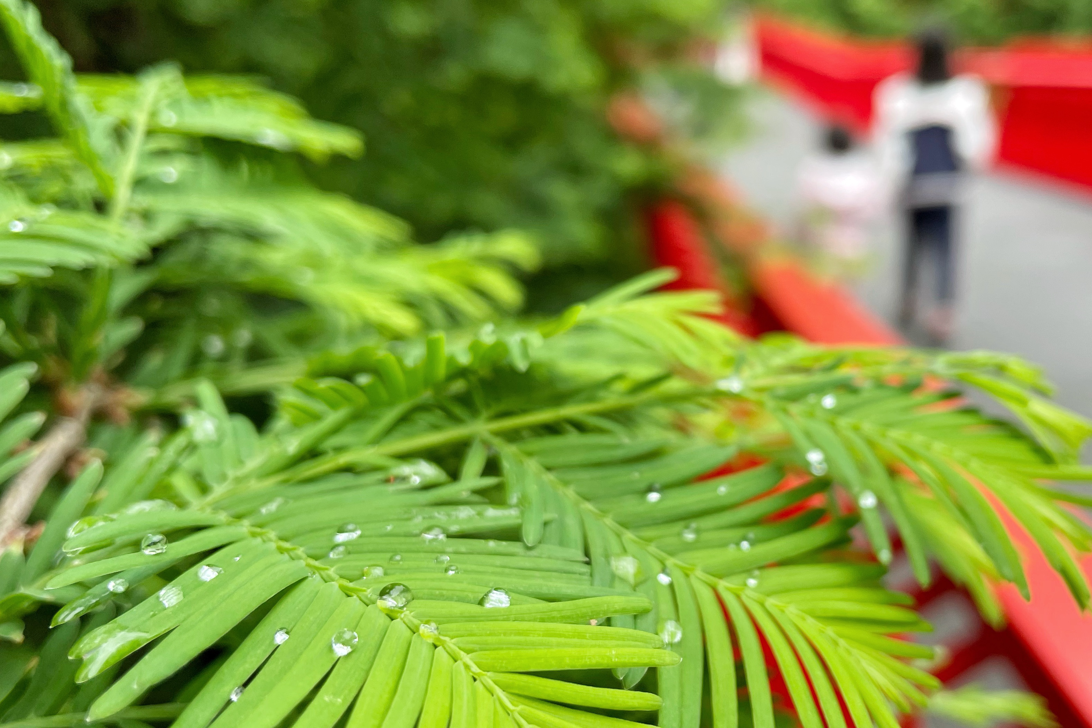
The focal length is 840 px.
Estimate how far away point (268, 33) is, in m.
2.76
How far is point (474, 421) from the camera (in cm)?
155.6
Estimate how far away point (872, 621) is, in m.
1.45
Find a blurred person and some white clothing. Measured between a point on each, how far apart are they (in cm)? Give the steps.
Blurred person: at (930, 165), depth ~ 435.9 cm
White clothing: at (931, 111), depth ~ 433.6 cm
Difference across the image ~ 27.7 cm
Depth difference = 435.9 - 433.6 = 2.3 cm
Total distance = sqrt(difference across the image**2 + depth difference**2) = sqrt(27.7**2 + 2.3**2) = 27.8 cm
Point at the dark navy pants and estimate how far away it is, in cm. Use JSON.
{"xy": [929, 246], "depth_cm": 444.3}
